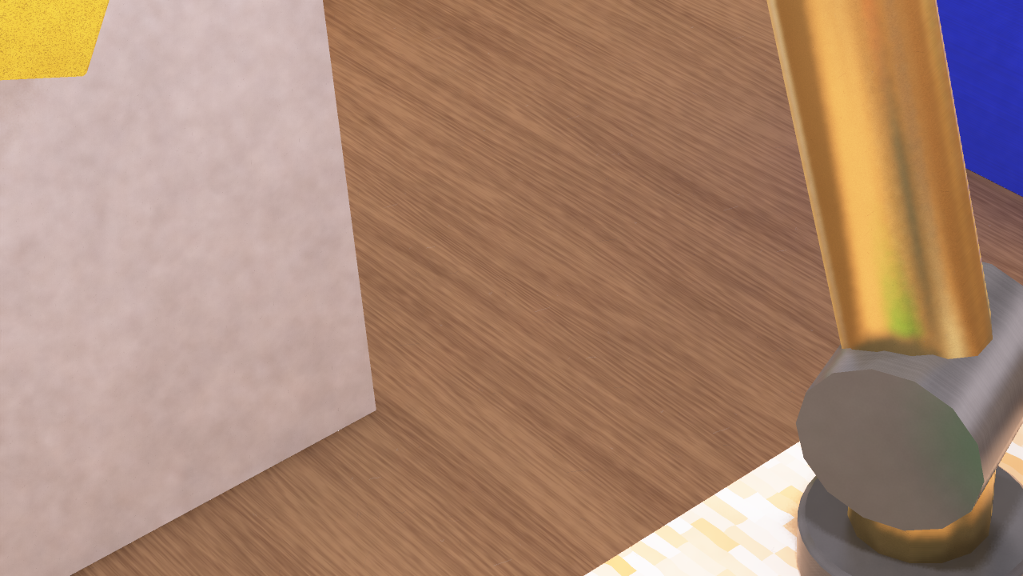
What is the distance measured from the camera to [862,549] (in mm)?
1125

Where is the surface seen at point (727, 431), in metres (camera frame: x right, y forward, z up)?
(0.269, 2.634, -0.179)

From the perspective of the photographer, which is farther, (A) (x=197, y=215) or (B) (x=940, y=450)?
(A) (x=197, y=215)

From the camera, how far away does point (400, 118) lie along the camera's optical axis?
129.67 inches

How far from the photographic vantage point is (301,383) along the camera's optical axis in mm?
2600

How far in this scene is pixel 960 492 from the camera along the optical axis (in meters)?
1.047

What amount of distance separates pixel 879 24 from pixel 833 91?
0.129 feet

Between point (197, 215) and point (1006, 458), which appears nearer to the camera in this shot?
point (1006, 458)

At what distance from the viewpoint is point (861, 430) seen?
1.058 m

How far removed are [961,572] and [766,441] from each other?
59.48 inches

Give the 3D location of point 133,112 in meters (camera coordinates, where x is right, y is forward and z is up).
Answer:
(-0.404, 2.262, 0.188)

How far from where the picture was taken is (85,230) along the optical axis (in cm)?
228.9

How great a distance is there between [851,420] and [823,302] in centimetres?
179.7

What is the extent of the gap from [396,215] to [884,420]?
2063mm

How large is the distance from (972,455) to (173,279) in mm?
1499

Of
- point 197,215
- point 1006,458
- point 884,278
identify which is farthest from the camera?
point 197,215

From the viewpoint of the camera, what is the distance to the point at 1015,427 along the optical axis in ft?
3.496

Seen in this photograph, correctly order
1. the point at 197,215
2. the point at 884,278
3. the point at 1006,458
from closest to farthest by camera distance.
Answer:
the point at 884,278 → the point at 1006,458 → the point at 197,215

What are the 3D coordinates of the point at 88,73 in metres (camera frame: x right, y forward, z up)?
(-0.441, 2.204, 0.223)

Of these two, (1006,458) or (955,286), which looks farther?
(1006,458)

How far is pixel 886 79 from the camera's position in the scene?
968 mm

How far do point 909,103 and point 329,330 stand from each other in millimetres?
1671

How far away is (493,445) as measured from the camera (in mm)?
2642
